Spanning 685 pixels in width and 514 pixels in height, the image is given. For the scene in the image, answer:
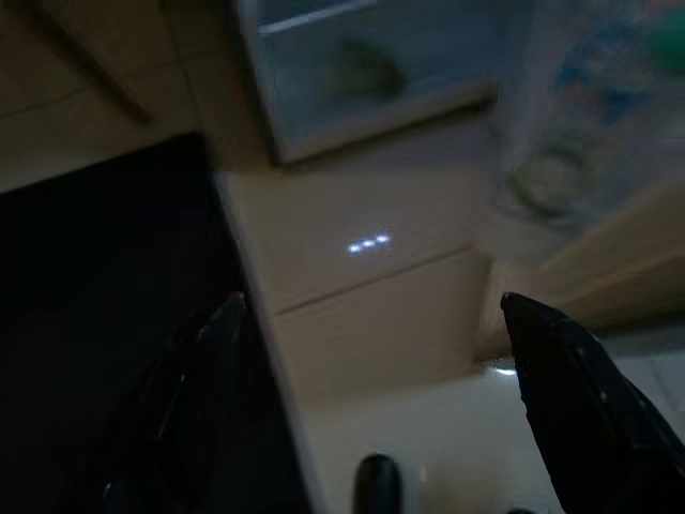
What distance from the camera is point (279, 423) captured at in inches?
26.78

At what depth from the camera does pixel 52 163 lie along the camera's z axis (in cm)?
81.9

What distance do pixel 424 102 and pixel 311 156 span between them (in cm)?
24.3

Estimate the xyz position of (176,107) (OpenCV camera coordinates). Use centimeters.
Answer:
(-33.2, -29.9, 84.9)

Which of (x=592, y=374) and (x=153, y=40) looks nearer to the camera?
(x=592, y=374)

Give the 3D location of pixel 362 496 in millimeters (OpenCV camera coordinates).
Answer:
(30, 366, 652)

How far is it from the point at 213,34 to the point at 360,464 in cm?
87.8

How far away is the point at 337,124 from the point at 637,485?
804mm

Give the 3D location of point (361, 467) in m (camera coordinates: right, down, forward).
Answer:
(0.029, 0.329, 0.668)

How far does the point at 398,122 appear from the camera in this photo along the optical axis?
0.848 metres

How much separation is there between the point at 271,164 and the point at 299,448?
52.3cm

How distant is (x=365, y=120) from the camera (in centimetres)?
82.6

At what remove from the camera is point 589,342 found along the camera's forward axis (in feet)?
0.263

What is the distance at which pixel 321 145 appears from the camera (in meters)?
0.830

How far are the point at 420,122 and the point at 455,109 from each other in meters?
0.077

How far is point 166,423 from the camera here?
6.7 cm

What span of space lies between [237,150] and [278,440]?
543 millimetres

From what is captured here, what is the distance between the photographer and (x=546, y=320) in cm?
9.0

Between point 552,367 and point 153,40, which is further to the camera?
point 153,40

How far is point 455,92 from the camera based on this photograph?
2.704 feet
